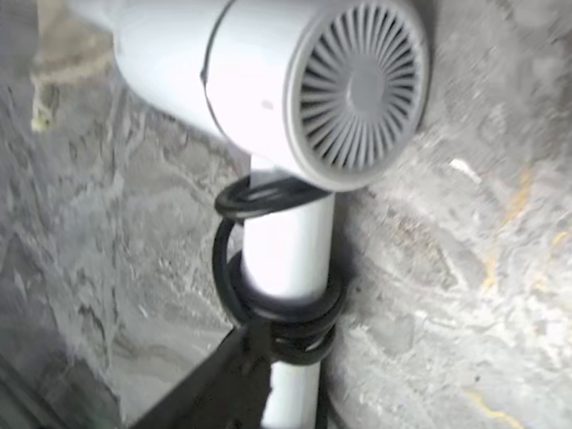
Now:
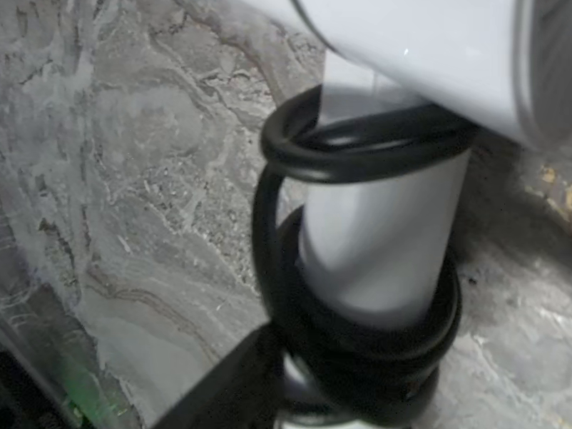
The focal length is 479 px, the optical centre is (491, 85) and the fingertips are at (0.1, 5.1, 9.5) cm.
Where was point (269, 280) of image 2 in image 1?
[225, 291]
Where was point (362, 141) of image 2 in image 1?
[264, 196]
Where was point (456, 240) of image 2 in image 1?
[345, 260]
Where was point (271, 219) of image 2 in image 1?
[224, 253]
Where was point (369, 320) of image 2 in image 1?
[285, 302]
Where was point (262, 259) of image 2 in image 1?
[219, 278]
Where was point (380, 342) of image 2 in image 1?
[291, 312]
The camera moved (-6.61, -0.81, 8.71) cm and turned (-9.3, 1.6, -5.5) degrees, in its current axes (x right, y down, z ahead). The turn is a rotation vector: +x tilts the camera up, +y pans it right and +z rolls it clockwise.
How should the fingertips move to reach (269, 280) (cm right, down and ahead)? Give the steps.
Same point in image 1: (225, 291)
Lens distortion: small, but non-square pixels can throw off triangulation
Estimated depth ≈ 9.4 cm
Right of the camera ≈ -4.3 cm
Down from the camera ≈ 3.6 cm
From the fingertips = (right, down, depth) - fingertips = (-4.3, 3.6, 9.4) - (0.1, 5.1, 9.5) = (-4.4, -1.5, -0.1) cm
Between the fingers? maybe
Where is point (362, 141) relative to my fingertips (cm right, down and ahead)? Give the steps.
Same point in image 1: (264, 196)
Lens distortion: small
Without the rotation = (264, 196) rotated by (9.3, -1.6, 5.5) degrees = (246, 95)
Disparity in x = 246 - 362 = -116 px
Pixels from centre = 246 - 491 = -245 px
Depth = (focal length · move right - pixels from centre · move ahead) / disparity = (479 · (-6.61) - (-245) · 8.71) / (-116) = (-3166.19 - (-2133.95)) / (-116) = -1032.24 / (-116) = 8.9 cm
Right of the camera = (x - centre x) · depth / focal length = (362 - 491) · 8.9 / 479 = -2.4 cm
Down from the camera = (y - centre y) · depth / focal length = (141 - 85) · 8.9 / 479 = 1.0 cm
From the fingertips = (right, down, depth) - fingertips = (-2.4, 1.0, 8.9) - (0.1, 5.1, 9.5) = (-2.5, -4.1, -0.6) cm
Between the fingers? no
